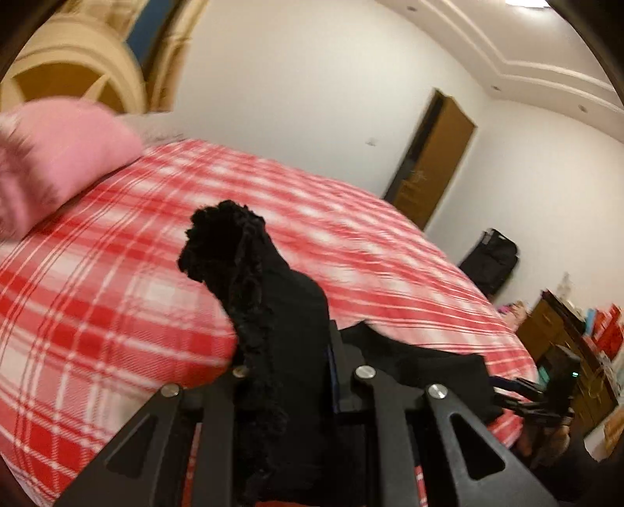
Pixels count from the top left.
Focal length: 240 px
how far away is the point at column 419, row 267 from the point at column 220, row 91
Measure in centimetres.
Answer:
203.3 centimetres
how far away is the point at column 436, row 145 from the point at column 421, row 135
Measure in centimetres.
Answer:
21.3 centimetres
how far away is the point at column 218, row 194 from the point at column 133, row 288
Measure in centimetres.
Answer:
40.8 centimetres
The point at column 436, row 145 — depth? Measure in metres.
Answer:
2.124 metres
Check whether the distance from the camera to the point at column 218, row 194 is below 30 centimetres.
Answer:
no
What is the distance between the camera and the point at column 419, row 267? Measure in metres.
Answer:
0.731 metres
